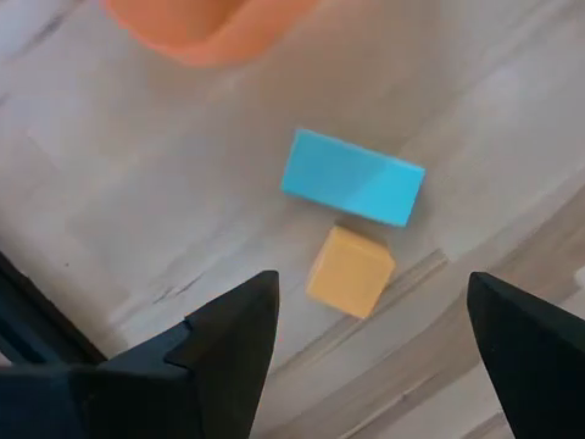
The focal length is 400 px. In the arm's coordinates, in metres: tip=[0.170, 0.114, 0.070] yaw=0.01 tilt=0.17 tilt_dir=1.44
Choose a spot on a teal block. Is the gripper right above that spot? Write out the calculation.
Teal block: pixel (352, 179)
Where the gripper would land: (364, 237)
Error right in the image ~ -0.005 m
Error up in the image ~ 0.025 m
Image right, in the arm's axes = (cos(yaw), sin(yaw)) = (cos(0.01), sin(0.01)) = (1.000, 0.010)
Image up, in the arm's axes = (-sin(yaw), cos(yaw)) = (-0.010, 1.000)
Move = error right * image right + error up * image up = -0.005 * (1.000, 0.010) + 0.025 * (-0.010, 1.000) = (-0.005, 0.025) m
Target = tip + move = (0.170, 0.114) + (-0.005, 0.025) = (0.165, 0.139) m
Distance to move = sqrt((-0.005)**2 + 0.025**2) = 0.025 m
Lined up (within 0.02 m)? 0.025 >= 0.02, so no
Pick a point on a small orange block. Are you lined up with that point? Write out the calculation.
Small orange block: pixel (351, 271)
Where the gripper would land: (364, 237)
Error right in the image ~ -0.006 m
Error up in the image ~ -0.014 m
Image right, in the arm's axes = (cos(yaw), sin(yaw)) = (cos(0.01), sin(0.01)) = (1.000, 0.010)
Image up, in the arm's axes = (-sin(yaw), cos(yaw)) = (-0.010, 1.000)
Move = error right * image right + error up * image up = -0.006 * (1.000, 0.010) + (-0.014) * (-0.010, 1.000) = (-0.006, -0.014) m
Target = tip + move = (0.170, 0.114) + (-0.006, -0.014) = (0.164, 0.100) m
Distance to move = sqrt((-0.006)**2 + (-0.014)**2) = 0.015 m
Lined up (within 0.02 m)? 0.015 < 0.02, so yes
